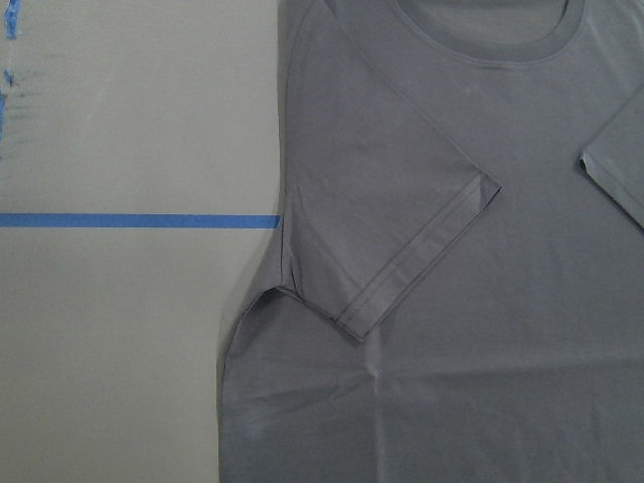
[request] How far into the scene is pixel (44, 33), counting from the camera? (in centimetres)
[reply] About 36.2 centimetres from the camera.
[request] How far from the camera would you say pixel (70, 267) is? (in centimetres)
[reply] It's roughly 32.4 centimetres from the lens.
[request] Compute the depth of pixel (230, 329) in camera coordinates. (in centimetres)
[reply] Its depth is about 32.8 centimetres.
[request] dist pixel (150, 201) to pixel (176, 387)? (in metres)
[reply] Just about 0.133 metres.
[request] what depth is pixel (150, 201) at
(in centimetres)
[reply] The camera is 34.2 centimetres from pixel (150, 201).
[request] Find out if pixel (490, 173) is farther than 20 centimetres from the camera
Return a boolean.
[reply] True
